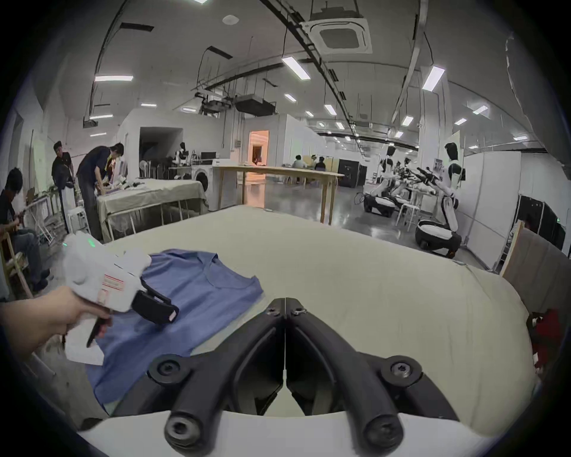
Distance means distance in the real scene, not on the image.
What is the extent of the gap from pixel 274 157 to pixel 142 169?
217.50 inches

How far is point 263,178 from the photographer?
7550 millimetres

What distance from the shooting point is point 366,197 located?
334.1 centimetres

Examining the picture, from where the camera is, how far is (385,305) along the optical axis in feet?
1.278

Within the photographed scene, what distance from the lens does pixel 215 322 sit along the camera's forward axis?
314 mm

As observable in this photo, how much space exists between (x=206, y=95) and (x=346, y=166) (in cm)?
710.6

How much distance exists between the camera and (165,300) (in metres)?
0.282

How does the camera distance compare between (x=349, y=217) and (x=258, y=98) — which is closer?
(x=349, y=217)

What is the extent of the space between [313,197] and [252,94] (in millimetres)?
4631

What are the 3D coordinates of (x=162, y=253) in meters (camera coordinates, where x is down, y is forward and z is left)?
(0.087, 0.486, 0.430)

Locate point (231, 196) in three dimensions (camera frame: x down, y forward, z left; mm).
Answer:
(-559, 2826, 939)

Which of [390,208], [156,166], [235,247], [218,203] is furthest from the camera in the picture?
[156,166]

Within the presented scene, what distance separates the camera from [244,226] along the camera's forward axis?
2.867 ft

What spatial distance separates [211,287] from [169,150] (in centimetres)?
805.9

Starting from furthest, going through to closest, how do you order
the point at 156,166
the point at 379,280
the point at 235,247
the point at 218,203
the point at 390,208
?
the point at 156,166 > the point at 390,208 > the point at 218,203 > the point at 235,247 > the point at 379,280

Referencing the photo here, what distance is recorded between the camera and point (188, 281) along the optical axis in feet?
1.354

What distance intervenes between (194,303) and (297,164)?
6559 mm

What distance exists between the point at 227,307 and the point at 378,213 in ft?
12.048

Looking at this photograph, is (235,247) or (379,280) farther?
(235,247)

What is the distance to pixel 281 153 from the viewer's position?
6758mm

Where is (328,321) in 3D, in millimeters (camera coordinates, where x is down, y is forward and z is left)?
(214, 346, -100)

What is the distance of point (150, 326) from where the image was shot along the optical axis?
0.249m

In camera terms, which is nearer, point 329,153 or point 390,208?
point 390,208
